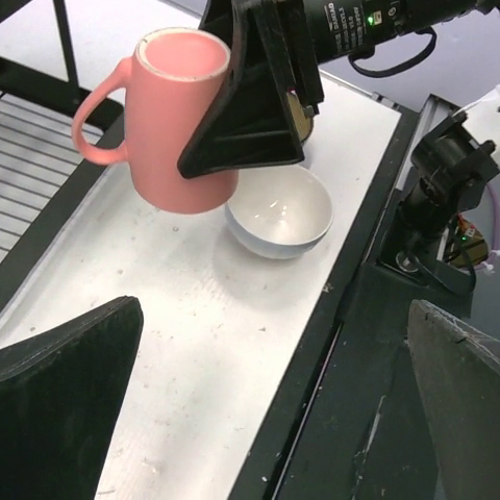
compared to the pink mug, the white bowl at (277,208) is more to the right in this shot.
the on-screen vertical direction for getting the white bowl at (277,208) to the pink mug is up
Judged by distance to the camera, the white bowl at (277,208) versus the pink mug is farther.
